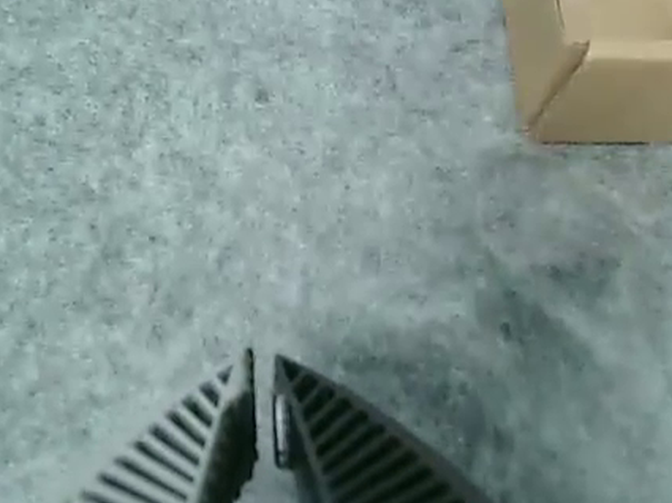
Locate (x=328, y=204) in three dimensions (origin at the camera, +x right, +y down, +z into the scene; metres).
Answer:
(-0.002, -0.012, 0.188)

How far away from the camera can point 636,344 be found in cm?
17.9

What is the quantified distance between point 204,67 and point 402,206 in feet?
0.226

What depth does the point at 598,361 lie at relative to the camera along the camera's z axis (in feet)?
0.581

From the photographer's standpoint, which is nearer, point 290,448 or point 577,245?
point 290,448

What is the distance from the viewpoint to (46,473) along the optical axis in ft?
0.522

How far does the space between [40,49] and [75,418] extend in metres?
0.105

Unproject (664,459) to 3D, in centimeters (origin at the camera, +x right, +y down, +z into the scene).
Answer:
(7.8, 5.0, 16.9)

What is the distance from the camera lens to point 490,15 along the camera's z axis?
0.708 feet

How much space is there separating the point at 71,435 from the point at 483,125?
0.437 ft

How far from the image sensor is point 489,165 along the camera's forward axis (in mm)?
196

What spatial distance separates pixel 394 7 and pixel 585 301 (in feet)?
0.335

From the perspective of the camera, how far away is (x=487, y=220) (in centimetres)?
19.0

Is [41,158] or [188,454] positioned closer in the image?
[188,454]

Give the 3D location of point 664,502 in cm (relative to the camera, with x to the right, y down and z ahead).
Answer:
(7.7, 5.8, 16.5)

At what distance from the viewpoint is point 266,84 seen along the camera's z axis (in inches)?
7.93

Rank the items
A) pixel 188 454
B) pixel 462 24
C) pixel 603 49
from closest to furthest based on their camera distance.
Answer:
pixel 188 454 → pixel 603 49 → pixel 462 24

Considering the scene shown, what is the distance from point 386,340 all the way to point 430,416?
21 mm

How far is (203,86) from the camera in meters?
0.200

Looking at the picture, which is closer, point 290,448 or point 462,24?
point 290,448

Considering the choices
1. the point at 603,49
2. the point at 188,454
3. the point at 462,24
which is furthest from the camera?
the point at 462,24

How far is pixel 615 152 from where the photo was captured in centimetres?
20.1

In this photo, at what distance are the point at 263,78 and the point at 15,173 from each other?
2.79 inches
